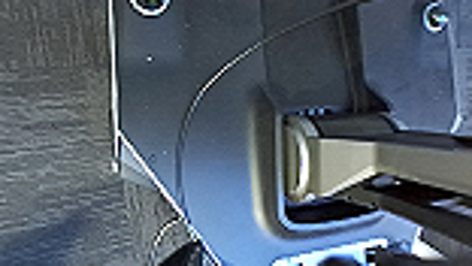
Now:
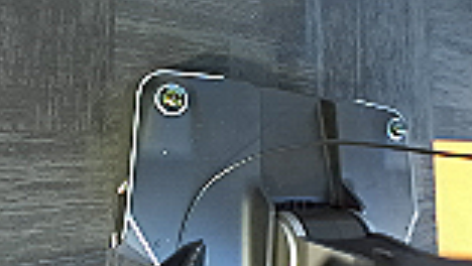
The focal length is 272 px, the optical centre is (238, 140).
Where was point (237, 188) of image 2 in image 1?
[239, 96]
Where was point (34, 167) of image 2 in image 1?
[37, 107]
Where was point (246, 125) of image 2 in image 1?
[244, 23]
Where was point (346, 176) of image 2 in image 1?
[371, 78]
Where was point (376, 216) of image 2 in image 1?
[410, 122]
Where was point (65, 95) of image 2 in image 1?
[52, 27]
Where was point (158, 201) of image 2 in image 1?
[149, 113]
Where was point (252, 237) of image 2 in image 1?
[260, 147]
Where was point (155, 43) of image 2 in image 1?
out of view
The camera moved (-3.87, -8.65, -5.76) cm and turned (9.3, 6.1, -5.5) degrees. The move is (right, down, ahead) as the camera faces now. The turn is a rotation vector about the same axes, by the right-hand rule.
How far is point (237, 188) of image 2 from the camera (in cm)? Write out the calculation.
In image 1: (239, 96)
Lens distortion: small
With the camera's turn undone = (239, 96) rotated by (-9.3, -6.1, 5.5) degrees = (212, 139)
Shift in y = 139 − 188 = -49 px
Pixels from centre = 139 − 140 = -1 px
Depth = (focal length × move down − pixels from centre × move ahead) ÷ shift = (272 × (-8.65) − (-1) × (-5.76)) ÷ (-49) = (-2352.8 − 5.76) ÷ (-49) = -2358.56 ÷ (-49) = 48.1 cm
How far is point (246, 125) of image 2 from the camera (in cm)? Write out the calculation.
In image 1: (244, 23)
Lens distortion: small
With the camera's turn undone = (244, 23) rotated by (-9.3, -6.1, 5.5) degrees = (224, 72)
Shift in y = 72 − 125 = -53 px
Pixels from centre = 72 − 140 = -68 px
Depth = (focal length × move down − pixels from centre × move ahead) ÷ shift = (272 × (-8.65) − (-68) × (-5.76)) ÷ (-53) = (-2352.8 − 391.68) ÷ (-53) = -2744.48 ÷ (-53) = 51.8 cm
